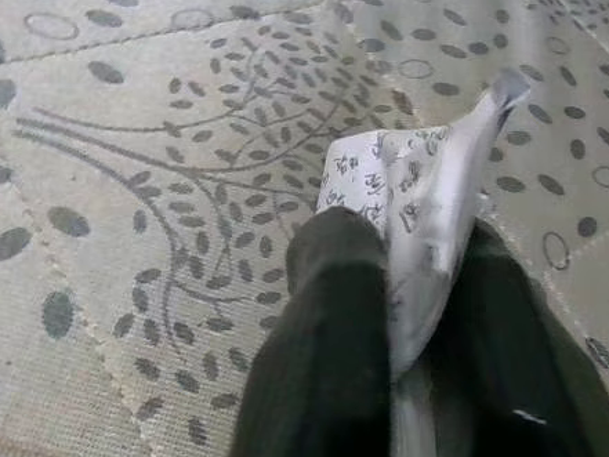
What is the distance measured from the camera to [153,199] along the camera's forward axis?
125mm

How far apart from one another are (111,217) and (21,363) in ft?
0.106

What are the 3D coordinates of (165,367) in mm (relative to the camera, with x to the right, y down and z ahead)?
(-26, 26, 109)

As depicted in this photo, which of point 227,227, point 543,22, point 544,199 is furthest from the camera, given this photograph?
point 543,22

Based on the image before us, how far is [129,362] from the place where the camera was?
0.353 ft

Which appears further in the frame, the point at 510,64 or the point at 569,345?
the point at 510,64

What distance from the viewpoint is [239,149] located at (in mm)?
137

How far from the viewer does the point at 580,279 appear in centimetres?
14.6

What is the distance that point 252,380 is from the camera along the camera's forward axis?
0.081m

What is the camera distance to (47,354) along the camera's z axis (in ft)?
0.346

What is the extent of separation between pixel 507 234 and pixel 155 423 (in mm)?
97

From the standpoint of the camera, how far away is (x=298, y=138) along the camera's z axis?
0.144 m

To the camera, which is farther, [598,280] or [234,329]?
[598,280]

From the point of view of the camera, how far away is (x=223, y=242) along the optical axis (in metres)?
0.124

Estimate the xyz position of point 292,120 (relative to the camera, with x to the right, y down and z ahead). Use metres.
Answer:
(-0.003, -0.028, 0.146)

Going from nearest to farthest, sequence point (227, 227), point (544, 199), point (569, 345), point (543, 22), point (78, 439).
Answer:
point (569, 345) → point (78, 439) → point (227, 227) → point (544, 199) → point (543, 22)

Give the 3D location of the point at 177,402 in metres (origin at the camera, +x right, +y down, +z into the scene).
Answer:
(-0.023, 0.032, 0.106)

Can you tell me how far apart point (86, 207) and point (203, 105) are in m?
0.039

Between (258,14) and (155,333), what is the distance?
97 mm

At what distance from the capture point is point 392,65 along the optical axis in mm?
167

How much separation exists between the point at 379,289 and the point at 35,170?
0.276 feet

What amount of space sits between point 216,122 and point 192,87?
0.012m
